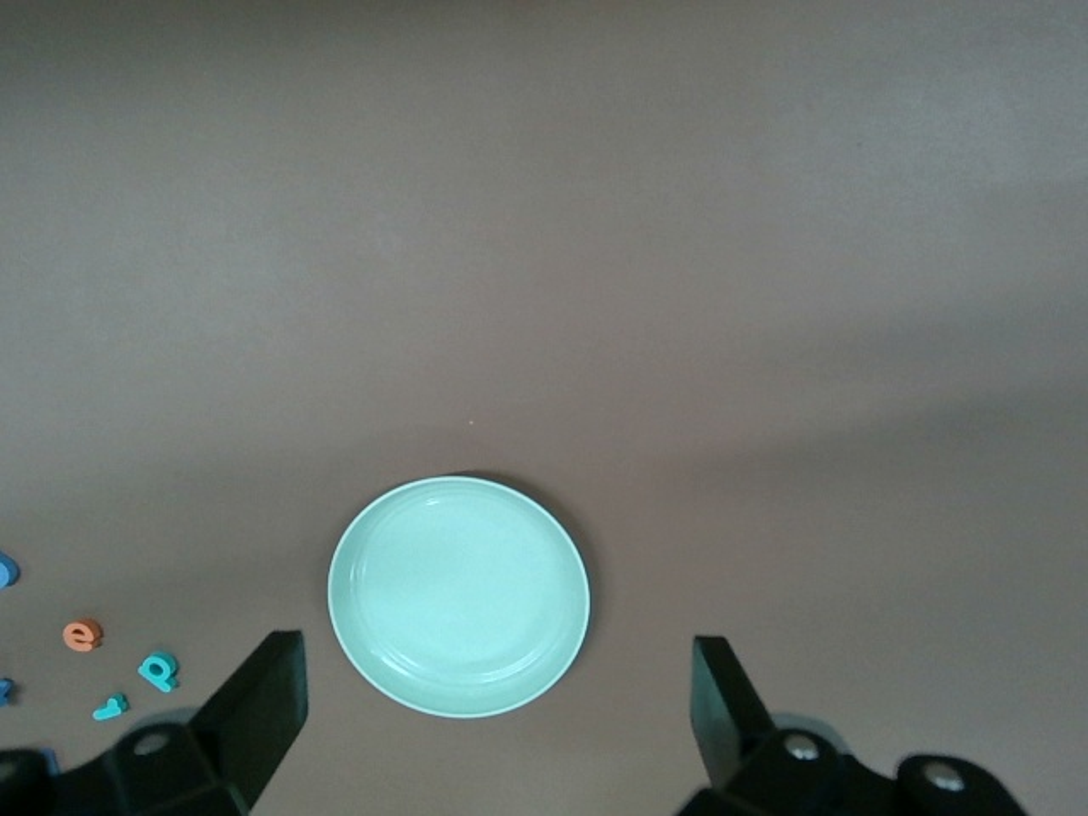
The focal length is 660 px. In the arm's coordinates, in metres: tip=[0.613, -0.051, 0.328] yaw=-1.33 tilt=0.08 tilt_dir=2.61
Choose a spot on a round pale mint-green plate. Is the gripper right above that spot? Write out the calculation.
Round pale mint-green plate: at (459, 587)
Going straight down, the gripper lands at: (552, 416)
Gap right in the picture ≈ -0.074 m
Gap up in the picture ≈ -0.135 m
Picture right, in the arm's axes = (cos(yaw), sin(yaw)) = (cos(-1.33), sin(-1.33)) = (0.238, -0.971)
Picture up, in the arm's axes = (-sin(yaw), cos(yaw)) = (0.971, 0.238)
Move = gap right · picture right + gap up · picture up = -0.074 · (0.238, -0.971) + (-0.135) · (0.971, 0.238) = (-0.149, 0.040) m
Target = tip + move = (0.613, -0.051) + (-0.149, 0.040) = (0.464, -0.011) m
Distance to move = √((-0.149)² + 0.040²) = 0.154 m
Lined up (within 0.02 m)? 0.154 ≥ 0.02, so no
